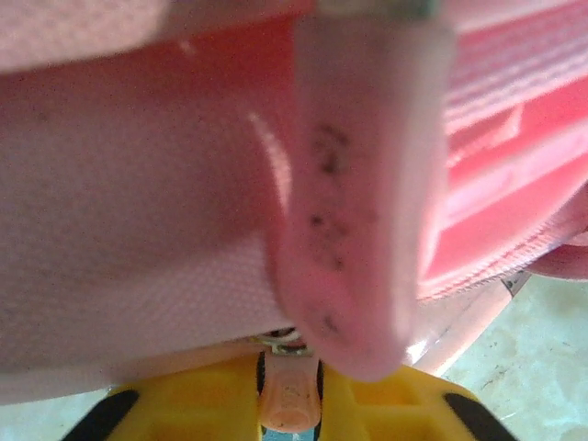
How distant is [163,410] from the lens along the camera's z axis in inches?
2.37

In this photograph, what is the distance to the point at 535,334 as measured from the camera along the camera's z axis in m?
0.178

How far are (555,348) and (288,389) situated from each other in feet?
0.570

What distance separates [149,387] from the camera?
6.6cm

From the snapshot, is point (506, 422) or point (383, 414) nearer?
point (383, 414)

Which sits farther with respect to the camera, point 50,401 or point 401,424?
point 50,401

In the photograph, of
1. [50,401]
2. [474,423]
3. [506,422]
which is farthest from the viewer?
[506,422]

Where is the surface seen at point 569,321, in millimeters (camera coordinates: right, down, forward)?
(143, 49, 181)

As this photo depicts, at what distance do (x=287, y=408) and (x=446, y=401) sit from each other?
1.22 inches

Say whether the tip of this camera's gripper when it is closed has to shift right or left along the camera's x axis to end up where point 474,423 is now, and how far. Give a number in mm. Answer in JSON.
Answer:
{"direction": "right", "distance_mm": 29}

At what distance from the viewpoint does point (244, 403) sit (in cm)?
6.2

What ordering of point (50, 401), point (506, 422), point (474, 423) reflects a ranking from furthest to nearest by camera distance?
point (506, 422) → point (50, 401) → point (474, 423)

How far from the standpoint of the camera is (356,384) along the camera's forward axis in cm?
6.9

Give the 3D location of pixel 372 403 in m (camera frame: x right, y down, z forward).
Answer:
(0.016, 0.033, 0.066)

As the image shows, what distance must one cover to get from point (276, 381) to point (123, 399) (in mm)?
29

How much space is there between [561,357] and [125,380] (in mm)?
207

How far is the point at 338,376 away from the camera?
0.070 metres

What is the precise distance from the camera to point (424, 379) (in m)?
0.069

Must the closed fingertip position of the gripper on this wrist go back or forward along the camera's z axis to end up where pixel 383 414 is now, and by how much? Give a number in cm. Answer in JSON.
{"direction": "back", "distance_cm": 3.5}

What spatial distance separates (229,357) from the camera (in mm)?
79

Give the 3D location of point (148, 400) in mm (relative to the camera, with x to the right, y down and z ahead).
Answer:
(-24, 31, 62)

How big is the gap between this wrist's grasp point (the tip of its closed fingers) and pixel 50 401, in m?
0.112

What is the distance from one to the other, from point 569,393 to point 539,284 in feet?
0.192

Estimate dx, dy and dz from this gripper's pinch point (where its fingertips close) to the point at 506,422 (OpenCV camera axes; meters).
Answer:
(0.107, 0.063, 0.082)

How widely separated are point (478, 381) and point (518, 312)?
0.129 ft

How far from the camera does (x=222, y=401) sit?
0.203ft

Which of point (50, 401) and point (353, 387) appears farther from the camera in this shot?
point (50, 401)
